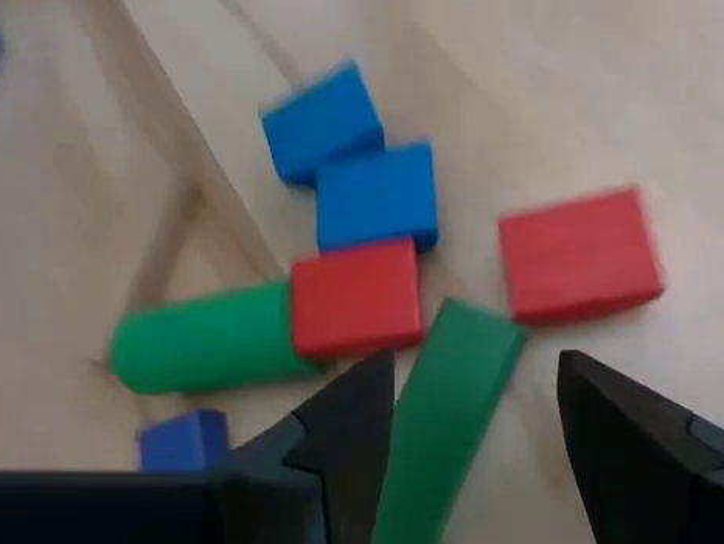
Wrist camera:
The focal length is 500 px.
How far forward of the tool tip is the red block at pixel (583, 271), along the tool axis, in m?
about 0.025 meters

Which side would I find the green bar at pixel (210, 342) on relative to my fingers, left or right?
left

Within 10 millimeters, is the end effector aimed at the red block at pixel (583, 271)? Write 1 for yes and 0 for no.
0

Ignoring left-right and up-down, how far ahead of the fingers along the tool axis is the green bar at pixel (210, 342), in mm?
about 38 millimeters

